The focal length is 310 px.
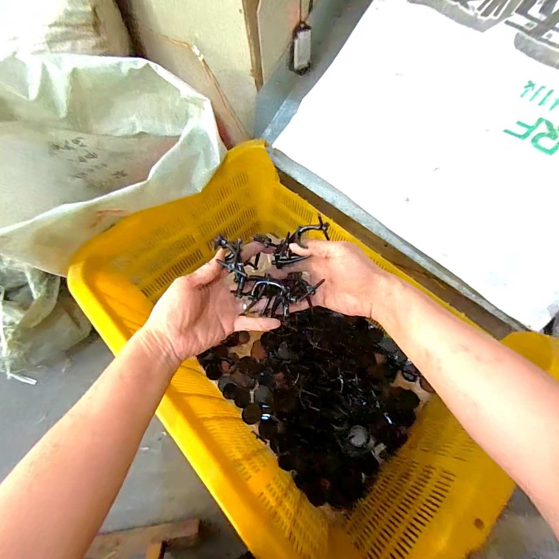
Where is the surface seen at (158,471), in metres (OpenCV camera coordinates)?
(-0.236, 0.372, 0.601)

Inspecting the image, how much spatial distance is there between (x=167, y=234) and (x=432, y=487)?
56.9 cm

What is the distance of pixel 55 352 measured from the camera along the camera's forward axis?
0.654 metres

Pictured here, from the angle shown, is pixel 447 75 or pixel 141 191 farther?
pixel 447 75

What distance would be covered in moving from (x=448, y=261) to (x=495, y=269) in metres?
0.063

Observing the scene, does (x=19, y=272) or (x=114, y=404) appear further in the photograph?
(x=19, y=272)

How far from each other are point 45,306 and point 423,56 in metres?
0.820

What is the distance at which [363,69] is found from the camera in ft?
1.859

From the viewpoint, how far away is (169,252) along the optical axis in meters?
0.611

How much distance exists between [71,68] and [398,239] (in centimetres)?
56.1

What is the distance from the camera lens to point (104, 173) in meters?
0.703

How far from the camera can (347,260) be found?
31.3cm

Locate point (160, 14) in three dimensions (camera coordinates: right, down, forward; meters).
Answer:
(-0.266, -0.593, 0.692)

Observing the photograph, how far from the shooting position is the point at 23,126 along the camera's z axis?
0.492 metres

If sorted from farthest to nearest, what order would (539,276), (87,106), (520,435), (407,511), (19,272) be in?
(19,272) > (87,106) > (539,276) > (407,511) > (520,435)

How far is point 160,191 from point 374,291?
0.343m

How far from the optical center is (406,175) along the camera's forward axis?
1.767 ft

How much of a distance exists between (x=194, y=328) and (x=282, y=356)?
1.138 ft

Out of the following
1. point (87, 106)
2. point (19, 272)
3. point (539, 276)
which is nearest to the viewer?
point (539, 276)

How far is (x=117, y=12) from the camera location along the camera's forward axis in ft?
2.402

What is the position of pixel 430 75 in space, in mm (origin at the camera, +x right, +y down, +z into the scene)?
(258, -347, 527)

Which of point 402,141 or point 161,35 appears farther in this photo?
point 161,35

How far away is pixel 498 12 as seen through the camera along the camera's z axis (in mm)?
487
